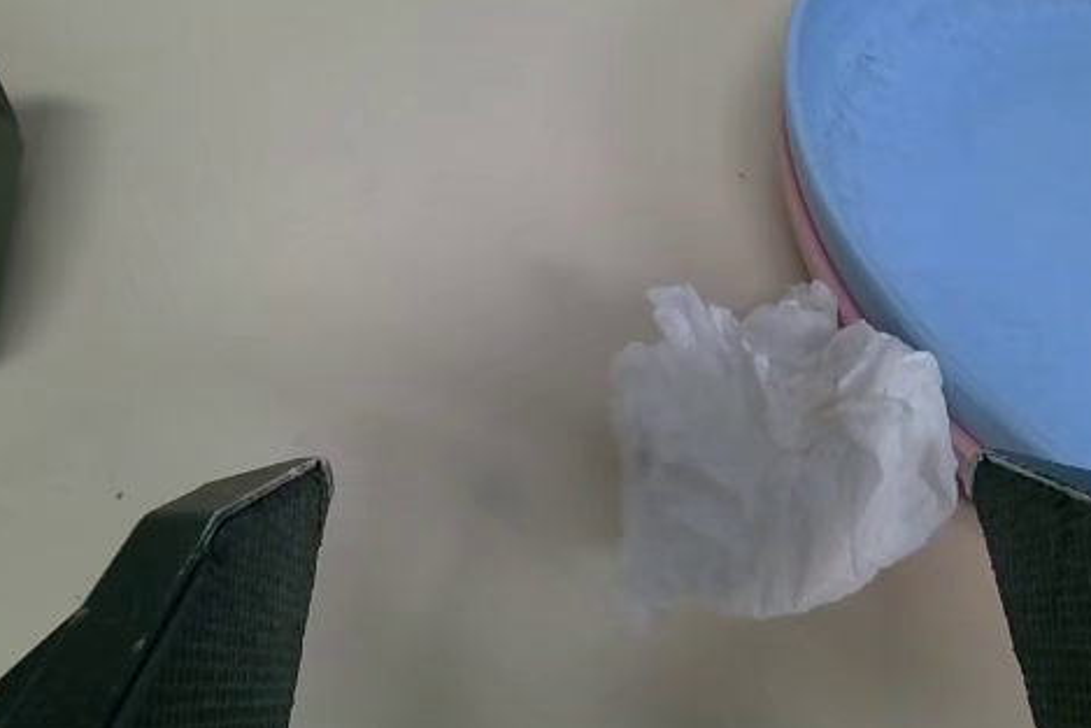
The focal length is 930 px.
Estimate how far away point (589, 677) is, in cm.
13.8
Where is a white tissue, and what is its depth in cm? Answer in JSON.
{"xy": [787, 454], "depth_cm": 12.3}
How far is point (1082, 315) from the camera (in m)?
0.173
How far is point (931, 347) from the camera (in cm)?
13.5
